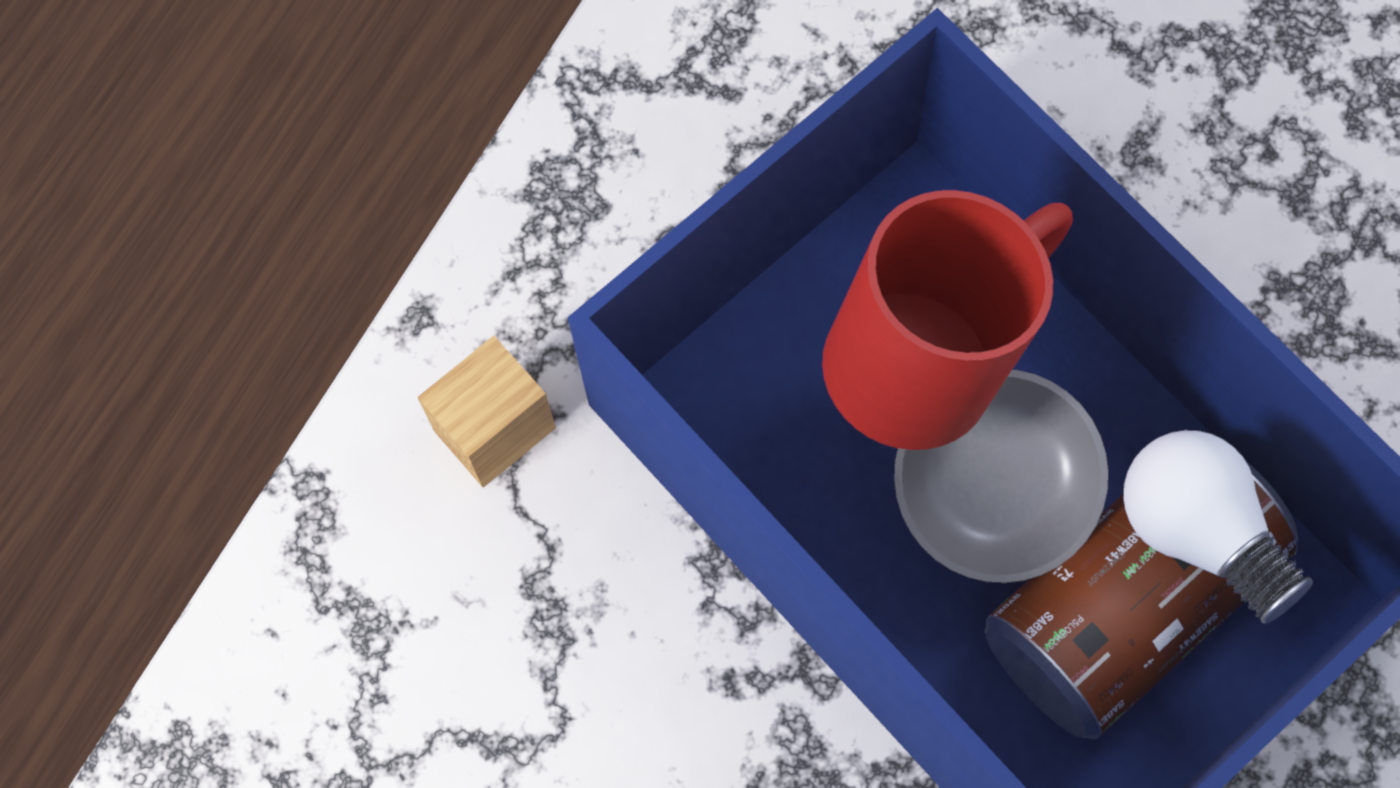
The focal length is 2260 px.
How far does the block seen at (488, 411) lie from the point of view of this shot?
0.949 m
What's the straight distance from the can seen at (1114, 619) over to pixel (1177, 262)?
0.144 m
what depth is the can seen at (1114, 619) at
0.900 m
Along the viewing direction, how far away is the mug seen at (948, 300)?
0.925 m
